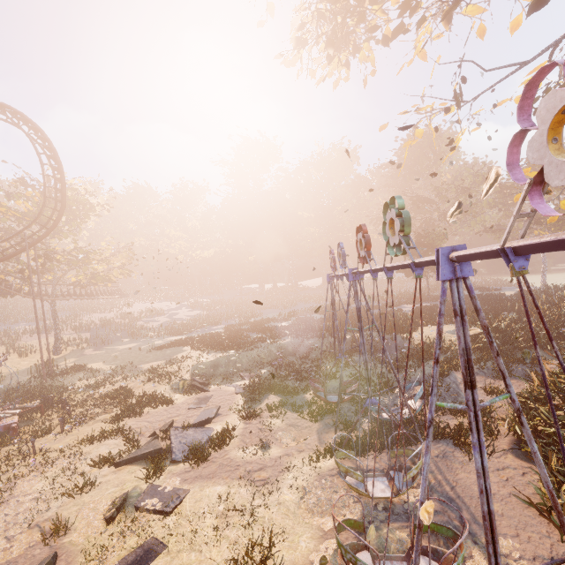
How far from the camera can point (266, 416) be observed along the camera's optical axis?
13234 millimetres

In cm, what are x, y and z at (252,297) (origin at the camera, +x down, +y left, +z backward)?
(354, 699, -6481)

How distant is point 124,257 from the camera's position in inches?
1414

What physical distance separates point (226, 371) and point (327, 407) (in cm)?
940

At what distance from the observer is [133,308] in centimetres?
5656

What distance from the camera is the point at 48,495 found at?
9273mm

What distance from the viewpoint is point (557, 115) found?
2.04 m

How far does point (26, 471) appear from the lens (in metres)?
10.6

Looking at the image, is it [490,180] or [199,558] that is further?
[199,558]

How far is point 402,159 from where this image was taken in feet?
163

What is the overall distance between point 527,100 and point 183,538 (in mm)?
10186

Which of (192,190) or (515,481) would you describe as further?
(192,190)

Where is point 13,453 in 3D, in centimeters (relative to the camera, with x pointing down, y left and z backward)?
(745, 1172, -1232)

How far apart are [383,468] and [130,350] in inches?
1191

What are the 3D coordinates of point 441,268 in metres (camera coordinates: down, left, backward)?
(-0.18, -2.05, -3.63)

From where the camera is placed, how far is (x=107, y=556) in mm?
6922

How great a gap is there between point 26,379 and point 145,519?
24.0 metres

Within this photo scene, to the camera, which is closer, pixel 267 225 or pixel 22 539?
pixel 22 539

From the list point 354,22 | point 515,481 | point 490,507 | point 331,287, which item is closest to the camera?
point 490,507

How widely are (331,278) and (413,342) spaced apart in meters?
7.69

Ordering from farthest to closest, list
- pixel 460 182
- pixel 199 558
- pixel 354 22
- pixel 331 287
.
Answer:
pixel 460 182 → pixel 354 22 → pixel 331 287 → pixel 199 558

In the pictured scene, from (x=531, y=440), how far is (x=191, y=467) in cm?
1005

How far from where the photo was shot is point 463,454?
8.61 metres
